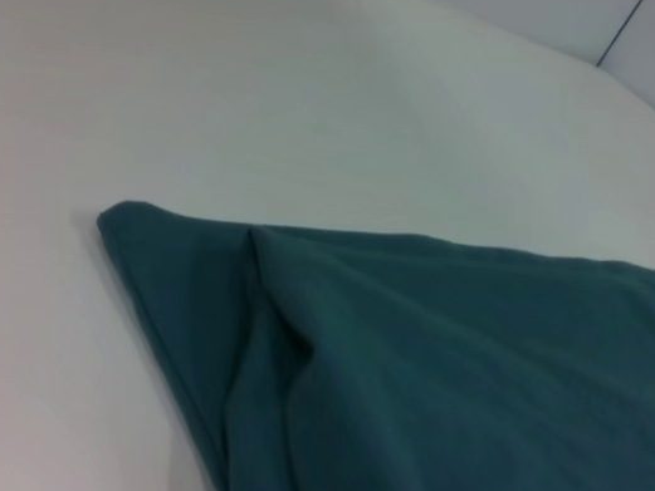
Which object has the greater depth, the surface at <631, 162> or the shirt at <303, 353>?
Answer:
the surface at <631, 162>
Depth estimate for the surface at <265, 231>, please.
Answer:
355 mm
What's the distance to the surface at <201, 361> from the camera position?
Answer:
273 mm
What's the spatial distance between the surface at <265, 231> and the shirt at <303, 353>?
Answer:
79 mm
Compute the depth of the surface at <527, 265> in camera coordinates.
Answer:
473 mm
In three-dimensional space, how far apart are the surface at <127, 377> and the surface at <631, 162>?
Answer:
695 mm
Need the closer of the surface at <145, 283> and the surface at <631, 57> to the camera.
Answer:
the surface at <145, 283>
